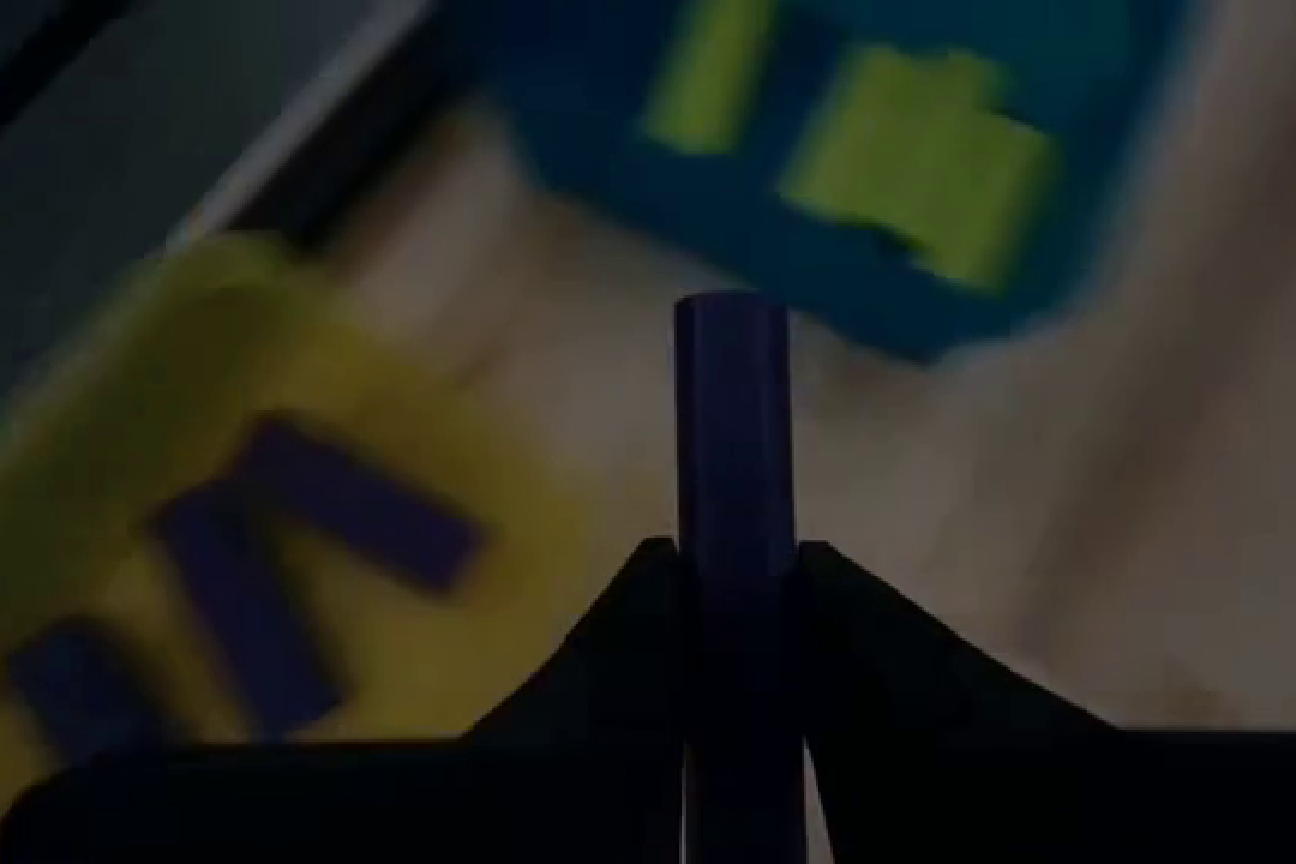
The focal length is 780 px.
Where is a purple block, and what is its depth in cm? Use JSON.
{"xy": [224, 565], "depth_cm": 21.7}
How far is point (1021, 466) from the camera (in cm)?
24.5
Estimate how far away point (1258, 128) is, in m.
0.276
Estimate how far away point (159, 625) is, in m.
0.222
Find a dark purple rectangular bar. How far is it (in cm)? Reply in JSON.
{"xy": [97, 716], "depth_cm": 20.8}
